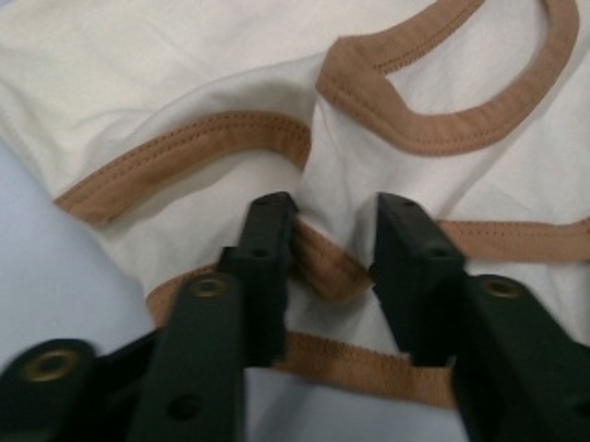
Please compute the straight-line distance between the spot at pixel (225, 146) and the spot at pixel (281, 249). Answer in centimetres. approximately 4.0 cm
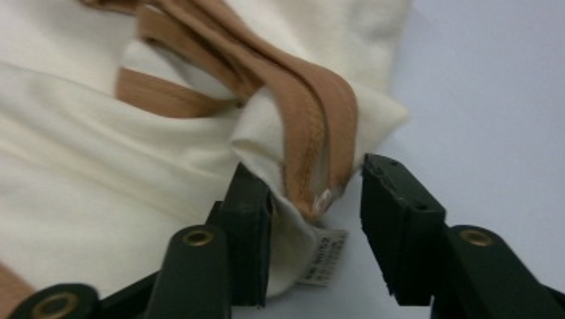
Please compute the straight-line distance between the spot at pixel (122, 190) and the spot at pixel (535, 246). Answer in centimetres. approximately 15.9 cm
